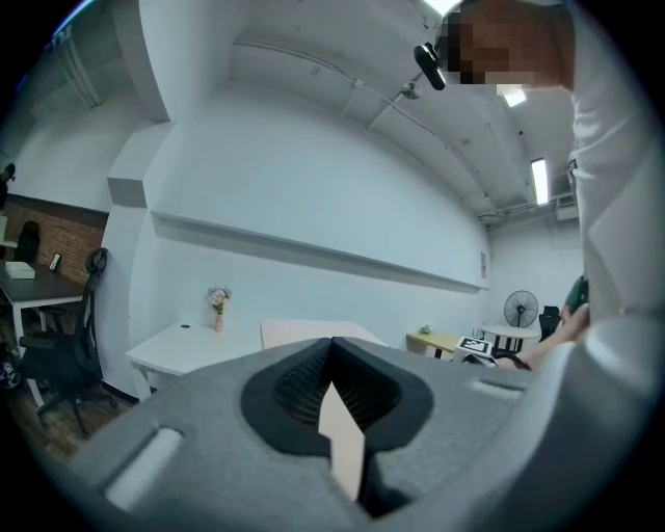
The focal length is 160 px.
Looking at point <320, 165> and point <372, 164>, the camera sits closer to point <320, 165>.
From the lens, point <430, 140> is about 1.54 m away.
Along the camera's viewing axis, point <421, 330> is 1.72 m out.
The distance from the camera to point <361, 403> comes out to 0.07 m.
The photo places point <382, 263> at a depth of 1.45 m.
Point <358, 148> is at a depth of 1.44 m.
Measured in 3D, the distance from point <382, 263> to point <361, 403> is 1.46 m.
